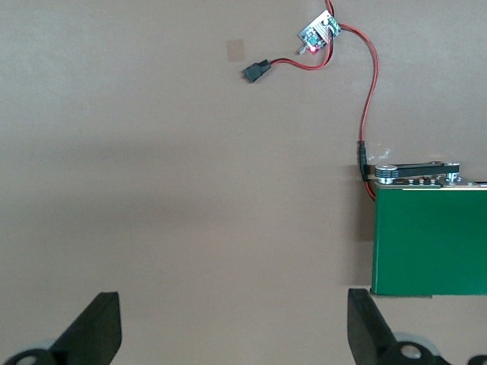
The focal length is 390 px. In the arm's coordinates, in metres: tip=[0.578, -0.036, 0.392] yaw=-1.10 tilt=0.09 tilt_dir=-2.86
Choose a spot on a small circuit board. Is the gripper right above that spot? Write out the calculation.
Small circuit board: pixel (324, 27)
Spot straight below the gripper: (258, 148)
Error right in the picture ≈ 0.093 m
Error up in the picture ≈ 0.166 m
Picture right, in the arm's axes = (cos(yaw), sin(yaw)) = (cos(-1.10), sin(-1.10)) = (0.454, -0.891)
Picture up, in the arm's axes = (-sin(yaw), cos(yaw)) = (0.891, 0.454)
Move = error right × picture right + error up × picture up = 0.093 × (0.454, -0.891) + 0.166 × (0.891, 0.454) = (0.190, -0.007) m
New position = tip + move = (0.578, -0.036) + (0.190, -0.007) = (0.768, -0.043) m
Distance to move = √(0.190² + (-0.007)²) = 0.190 m
Lined up (within 0.02 m)? 0.190 ≥ 0.02, so no
